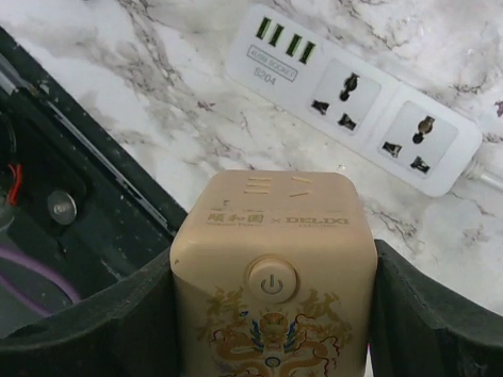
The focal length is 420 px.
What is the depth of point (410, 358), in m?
0.081
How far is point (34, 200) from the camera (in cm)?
36.8
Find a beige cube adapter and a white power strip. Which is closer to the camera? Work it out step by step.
Beige cube adapter: pixel (273, 251), depth ≈ 10.7 cm
White power strip: pixel (358, 104), depth ≈ 24.5 cm
Depths: 10.7 < 24.5
Closer to the camera: beige cube adapter
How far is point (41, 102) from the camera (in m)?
0.353
